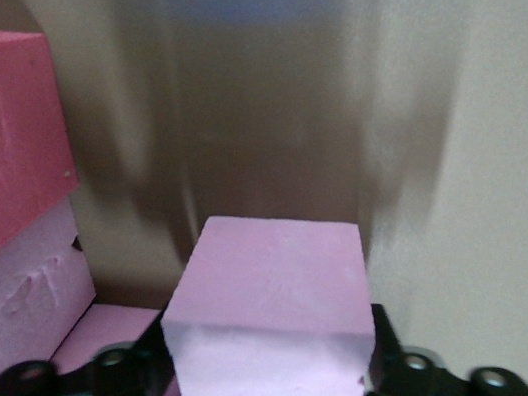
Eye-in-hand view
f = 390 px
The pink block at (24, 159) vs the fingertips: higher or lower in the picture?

higher

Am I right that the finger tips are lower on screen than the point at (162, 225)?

yes

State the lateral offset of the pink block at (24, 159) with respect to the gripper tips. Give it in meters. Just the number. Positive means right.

-0.081

